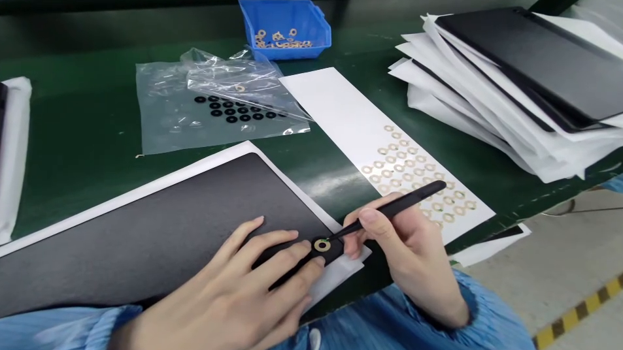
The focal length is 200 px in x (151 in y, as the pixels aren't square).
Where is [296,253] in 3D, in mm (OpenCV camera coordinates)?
(-11, 73, 154)

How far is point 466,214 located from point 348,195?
131 mm

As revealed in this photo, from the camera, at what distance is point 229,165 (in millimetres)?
206

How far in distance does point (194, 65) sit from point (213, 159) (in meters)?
0.19

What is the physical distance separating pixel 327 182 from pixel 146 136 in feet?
0.72

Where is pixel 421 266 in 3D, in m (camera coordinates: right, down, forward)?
(0.072, 0.079, 0.152)

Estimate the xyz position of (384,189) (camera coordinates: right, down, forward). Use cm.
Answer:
(8.1, 2.0, 23.9)

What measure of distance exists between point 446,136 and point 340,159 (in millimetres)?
170

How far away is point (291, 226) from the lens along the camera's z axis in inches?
7.50

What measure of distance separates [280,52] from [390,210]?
0.34 metres

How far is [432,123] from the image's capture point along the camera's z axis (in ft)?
0.96

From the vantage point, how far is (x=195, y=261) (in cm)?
16.7

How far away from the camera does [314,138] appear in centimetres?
24.9

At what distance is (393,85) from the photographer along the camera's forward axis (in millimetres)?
313

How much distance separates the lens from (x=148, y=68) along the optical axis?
25.0cm

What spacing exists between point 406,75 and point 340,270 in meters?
0.33

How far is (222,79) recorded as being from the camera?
0.26 metres

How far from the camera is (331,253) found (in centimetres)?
18.7
